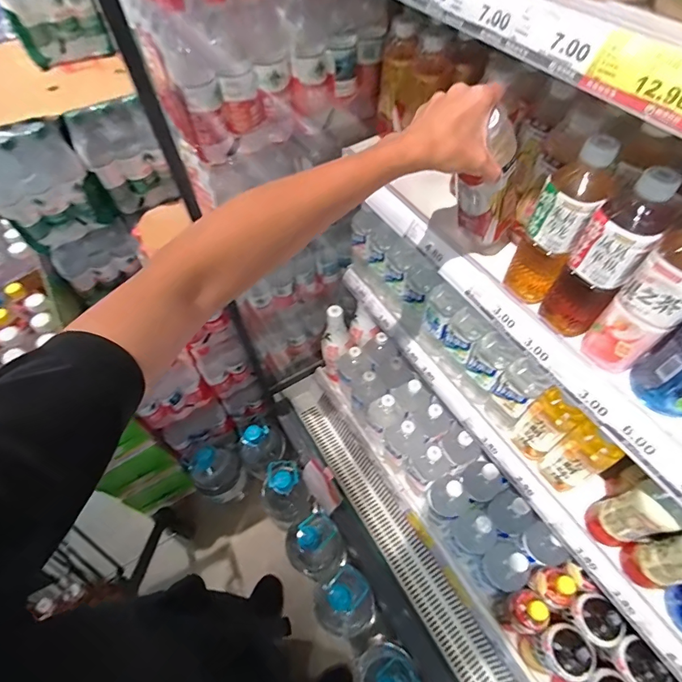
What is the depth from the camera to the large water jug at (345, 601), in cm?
115.4
